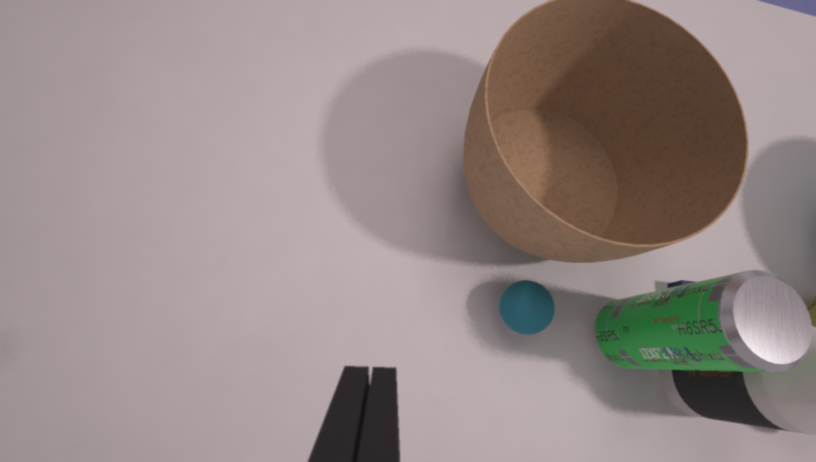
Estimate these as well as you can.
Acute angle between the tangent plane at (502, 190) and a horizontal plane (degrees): 88
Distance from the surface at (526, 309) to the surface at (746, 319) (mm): 125
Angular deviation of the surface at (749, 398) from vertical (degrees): 1
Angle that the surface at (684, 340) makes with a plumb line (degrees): 0
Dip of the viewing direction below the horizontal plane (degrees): 73
